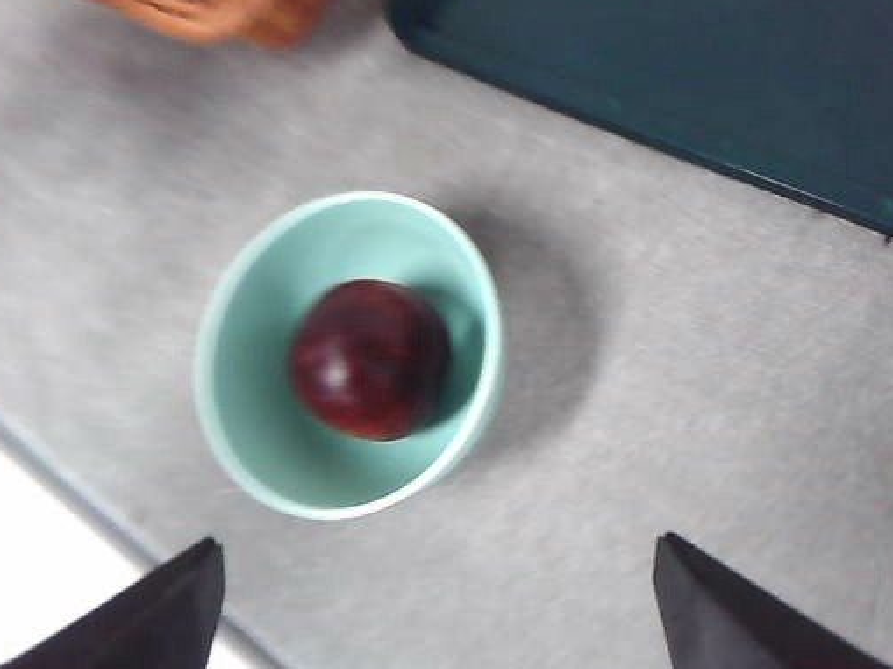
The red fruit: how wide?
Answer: 5.7 centimeters
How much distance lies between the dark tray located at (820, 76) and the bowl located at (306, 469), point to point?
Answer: 24.2 centimeters
